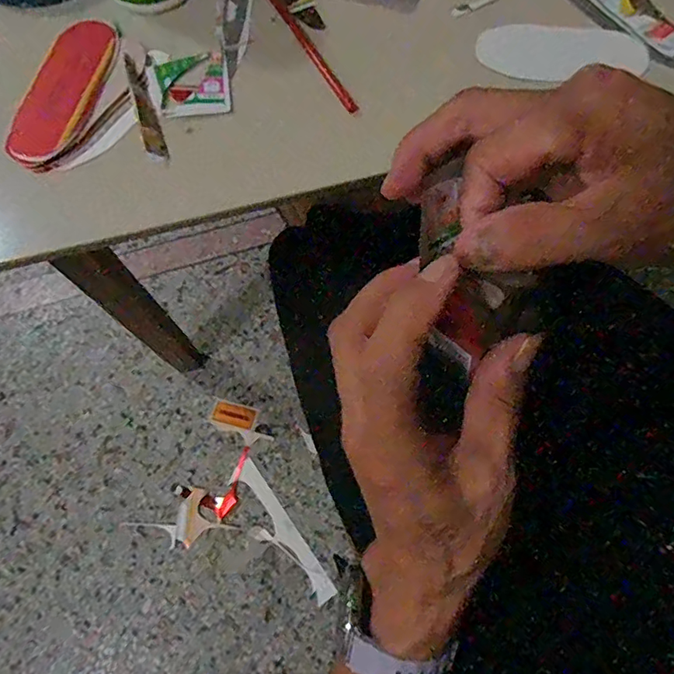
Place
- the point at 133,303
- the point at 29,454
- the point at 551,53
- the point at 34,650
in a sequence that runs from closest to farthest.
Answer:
the point at 551,53, the point at 133,303, the point at 34,650, the point at 29,454

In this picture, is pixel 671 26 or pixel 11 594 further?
pixel 11 594

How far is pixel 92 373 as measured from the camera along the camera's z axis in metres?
0.97

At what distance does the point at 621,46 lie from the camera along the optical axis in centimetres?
37.2

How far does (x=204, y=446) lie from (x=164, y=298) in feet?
1.01

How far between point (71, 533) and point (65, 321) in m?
0.40

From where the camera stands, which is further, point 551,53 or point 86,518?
point 86,518

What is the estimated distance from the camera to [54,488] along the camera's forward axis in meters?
0.91

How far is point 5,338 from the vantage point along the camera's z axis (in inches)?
38.80

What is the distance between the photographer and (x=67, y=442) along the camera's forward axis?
3.056ft

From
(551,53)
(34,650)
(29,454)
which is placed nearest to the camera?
(551,53)

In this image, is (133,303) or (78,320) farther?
(78,320)

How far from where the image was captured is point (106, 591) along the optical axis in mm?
858

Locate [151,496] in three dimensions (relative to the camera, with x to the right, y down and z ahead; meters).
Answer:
(-0.331, 0.284, 0.905)

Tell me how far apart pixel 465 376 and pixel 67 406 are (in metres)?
0.94

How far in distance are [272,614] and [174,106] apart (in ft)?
2.61

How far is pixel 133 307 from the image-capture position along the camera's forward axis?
728mm

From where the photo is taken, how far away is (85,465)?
920 millimetres

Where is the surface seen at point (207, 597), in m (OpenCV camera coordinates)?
(-0.218, 0.439, 0.858)

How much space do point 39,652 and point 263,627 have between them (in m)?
0.36

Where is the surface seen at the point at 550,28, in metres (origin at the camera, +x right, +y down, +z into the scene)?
(0.159, -0.230, 0.379)

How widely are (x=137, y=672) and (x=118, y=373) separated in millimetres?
505

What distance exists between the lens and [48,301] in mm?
1010
